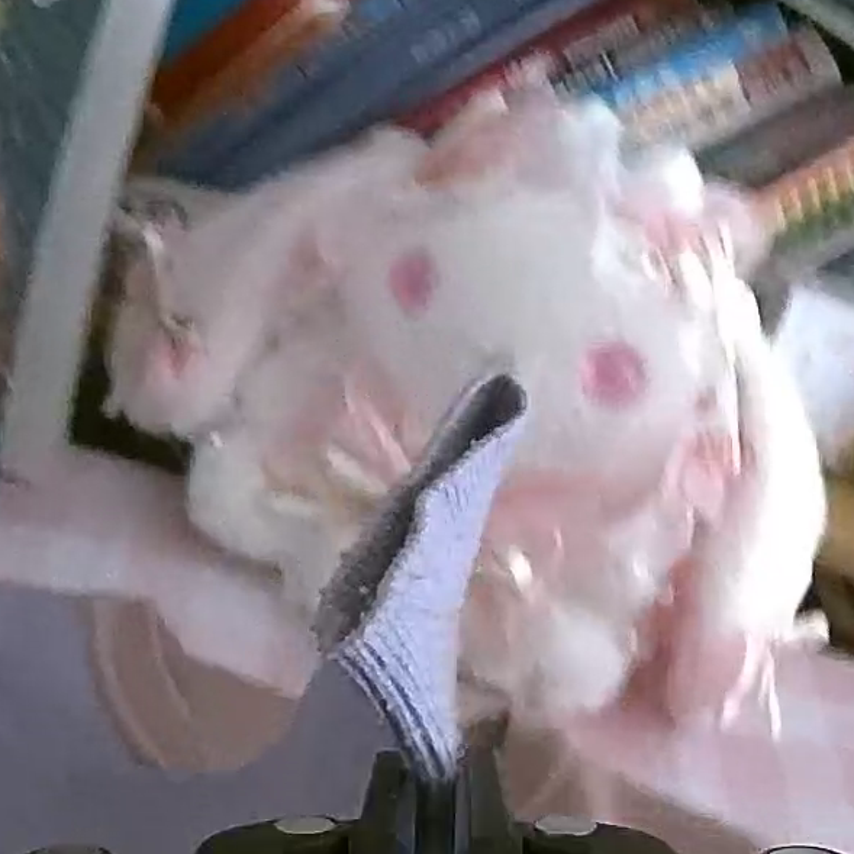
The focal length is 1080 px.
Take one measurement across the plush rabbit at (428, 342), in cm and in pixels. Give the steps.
Actual size ≈ 23.7 cm
Endpoints: (193, 222), (818, 542)
Size in pixels = √((818 − 193)² + (542 − 222)²) = 702 px
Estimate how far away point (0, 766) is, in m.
0.261
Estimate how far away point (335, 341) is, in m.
0.322
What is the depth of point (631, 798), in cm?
31.4
